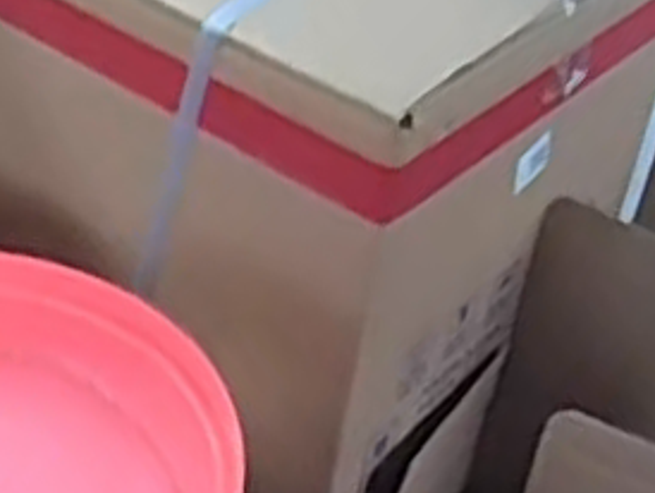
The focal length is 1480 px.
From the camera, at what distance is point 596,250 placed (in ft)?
2.646

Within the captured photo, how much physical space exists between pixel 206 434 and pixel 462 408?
28.7 cm

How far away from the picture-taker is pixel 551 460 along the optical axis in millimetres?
692

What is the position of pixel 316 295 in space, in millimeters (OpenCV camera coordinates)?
(-5, 23, 711)

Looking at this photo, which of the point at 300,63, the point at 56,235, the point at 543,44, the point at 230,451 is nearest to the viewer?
the point at 230,451

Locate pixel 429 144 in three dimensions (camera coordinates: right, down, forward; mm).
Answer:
(44, -45, 655)

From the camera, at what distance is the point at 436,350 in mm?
787

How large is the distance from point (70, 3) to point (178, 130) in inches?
3.35

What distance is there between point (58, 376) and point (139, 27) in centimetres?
17.3

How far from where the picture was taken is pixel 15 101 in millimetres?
781

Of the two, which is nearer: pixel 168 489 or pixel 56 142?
pixel 168 489

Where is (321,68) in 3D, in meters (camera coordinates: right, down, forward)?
(-0.003, -0.078, 0.645)

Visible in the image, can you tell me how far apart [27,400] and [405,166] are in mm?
194

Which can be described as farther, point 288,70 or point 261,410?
point 261,410

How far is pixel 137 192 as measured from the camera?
29.46 inches

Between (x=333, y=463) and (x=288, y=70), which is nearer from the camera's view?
(x=288, y=70)

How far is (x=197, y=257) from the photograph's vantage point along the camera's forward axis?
741 mm

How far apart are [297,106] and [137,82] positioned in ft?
0.324

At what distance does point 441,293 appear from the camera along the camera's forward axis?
2.496ft

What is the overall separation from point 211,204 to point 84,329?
0.112 m

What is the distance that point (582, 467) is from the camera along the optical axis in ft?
2.262

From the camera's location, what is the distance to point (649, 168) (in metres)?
0.932

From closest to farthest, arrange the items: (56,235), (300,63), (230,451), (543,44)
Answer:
(230,451)
(300,63)
(543,44)
(56,235)
